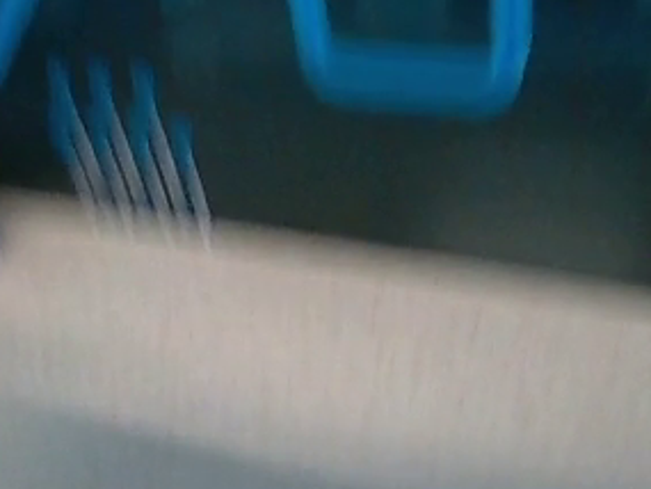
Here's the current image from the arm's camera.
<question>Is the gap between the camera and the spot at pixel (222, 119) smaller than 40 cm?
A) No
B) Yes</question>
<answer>A</answer>
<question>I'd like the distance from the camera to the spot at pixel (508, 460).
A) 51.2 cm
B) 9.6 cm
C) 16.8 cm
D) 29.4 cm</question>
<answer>A</answer>
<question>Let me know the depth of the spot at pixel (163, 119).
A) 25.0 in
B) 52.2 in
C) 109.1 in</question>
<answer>A</answer>
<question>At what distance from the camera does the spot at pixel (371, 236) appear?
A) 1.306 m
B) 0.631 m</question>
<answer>B</answer>
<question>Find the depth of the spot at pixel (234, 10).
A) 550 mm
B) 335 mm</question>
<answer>A</answer>
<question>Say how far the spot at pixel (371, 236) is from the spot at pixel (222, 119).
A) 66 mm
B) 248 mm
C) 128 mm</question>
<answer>C</answer>
